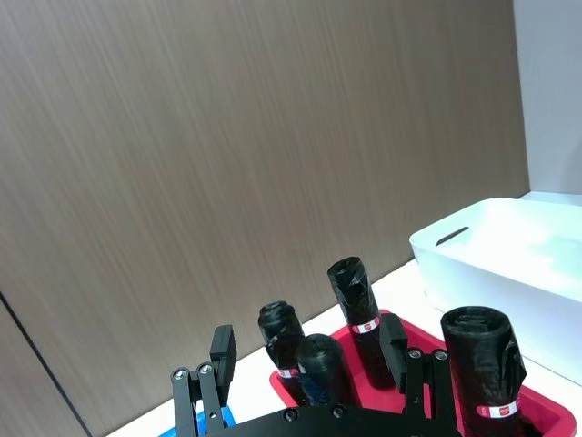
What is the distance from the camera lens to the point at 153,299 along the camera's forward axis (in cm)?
50.6

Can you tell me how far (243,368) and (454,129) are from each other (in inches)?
23.44

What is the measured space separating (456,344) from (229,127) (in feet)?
1.315

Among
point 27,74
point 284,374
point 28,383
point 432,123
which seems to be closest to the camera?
point 284,374

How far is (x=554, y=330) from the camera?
0.366 m

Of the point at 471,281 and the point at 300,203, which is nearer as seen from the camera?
the point at 471,281

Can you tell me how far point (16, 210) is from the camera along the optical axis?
0.422 metres

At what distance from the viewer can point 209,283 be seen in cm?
54.0

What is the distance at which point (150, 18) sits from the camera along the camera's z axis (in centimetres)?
45.7

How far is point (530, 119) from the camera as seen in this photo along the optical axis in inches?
30.73

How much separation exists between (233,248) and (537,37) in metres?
0.726

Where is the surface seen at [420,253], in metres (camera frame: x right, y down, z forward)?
(0.184, 0.057, 0.517)

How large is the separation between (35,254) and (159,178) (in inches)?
6.84

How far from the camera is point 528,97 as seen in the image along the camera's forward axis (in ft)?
2.517

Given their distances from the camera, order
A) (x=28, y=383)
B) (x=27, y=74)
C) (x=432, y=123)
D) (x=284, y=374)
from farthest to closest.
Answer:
1. (x=432, y=123)
2. (x=28, y=383)
3. (x=27, y=74)
4. (x=284, y=374)

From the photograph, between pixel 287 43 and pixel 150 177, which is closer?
pixel 150 177

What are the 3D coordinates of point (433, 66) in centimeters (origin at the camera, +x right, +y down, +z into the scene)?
(26.3, -27.8, 66.8)

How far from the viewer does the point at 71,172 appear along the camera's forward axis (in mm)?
441

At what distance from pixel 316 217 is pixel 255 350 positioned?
0.242 m

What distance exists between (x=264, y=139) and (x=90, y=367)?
15.75 inches

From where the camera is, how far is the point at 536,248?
562 mm

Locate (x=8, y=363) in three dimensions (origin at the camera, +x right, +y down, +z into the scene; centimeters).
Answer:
(-35.0, 18.4, 43.8)

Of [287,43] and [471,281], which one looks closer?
[471,281]
